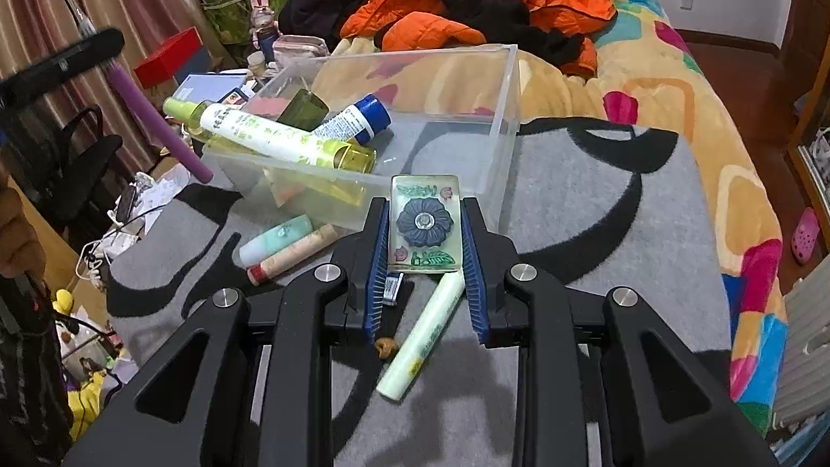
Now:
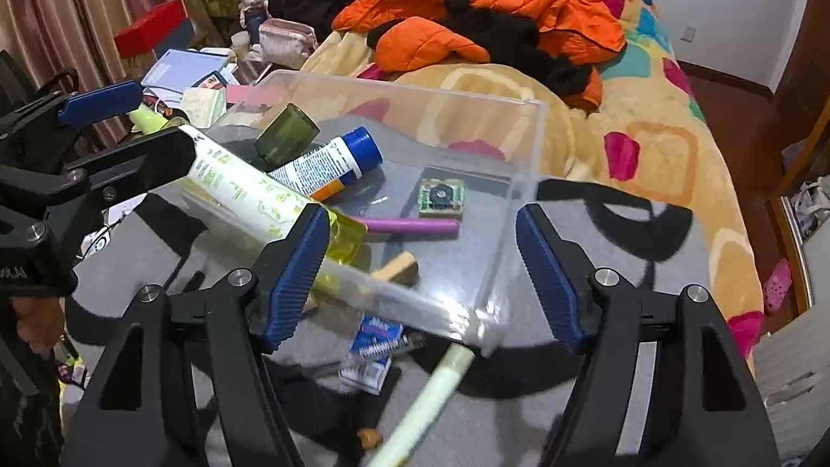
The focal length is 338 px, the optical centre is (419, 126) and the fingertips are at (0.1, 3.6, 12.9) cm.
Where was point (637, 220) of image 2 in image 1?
[618, 140]
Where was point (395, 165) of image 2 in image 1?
[402, 124]
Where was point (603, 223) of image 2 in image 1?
[585, 143]
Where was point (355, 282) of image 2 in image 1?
[370, 183]
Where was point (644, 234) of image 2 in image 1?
[627, 150]
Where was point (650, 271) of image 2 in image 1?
[637, 181]
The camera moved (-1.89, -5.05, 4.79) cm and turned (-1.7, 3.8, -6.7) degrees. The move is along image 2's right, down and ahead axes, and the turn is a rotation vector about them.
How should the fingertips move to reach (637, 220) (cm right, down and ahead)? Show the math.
Same point in image 1: (618, 140)
Lens distortion: too large to triangulate
Depth ≈ 21.7 cm
Right of the camera ≈ 17.2 cm
Down from the camera ≈ 7.5 cm
From the fingertips = (right, down, depth) - fingertips = (17.2, 7.5, 21.7) - (0.1, 3.6, 12.9) = (17.1, 3.9, 8.8) cm
Would the fingertips close on that exact spot? no
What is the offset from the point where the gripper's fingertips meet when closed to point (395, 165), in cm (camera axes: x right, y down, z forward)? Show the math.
Same point in image 1: (402, 124)
Lens distortion: small
Corrected for the turn = (402, 124) rotated by (1.7, -3.8, 6.7) degrees = (380, 111)
Parallax in y = 111 - 165 = -54 px
Pixels from centre = 111 - 126 = -15 px
Depth = (focal length × move down - pixels from centre × move ahead) / parallax = (338 × (-5.05) - (-15) × 4.79) / (-54) = (-1706.9 - (-71.85)) / (-54) = -1635.05 / (-54) = 30.3 cm
Right of the camera = (x - centre x) × depth / focal length = (395 - 419) × 30.3 / 338 = -2.2 cm
Down from the camera = (y - centre y) × depth / focal length = (165 - 126) × 30.3 / 338 = 3.5 cm
From the fingertips = (right, down, depth) - fingertips = (-2.2, 3.5, 30.3) - (0.1, 3.6, 12.9) = (-2.3, -0.1, 17.4) cm
Would the fingertips close on that exact spot? no
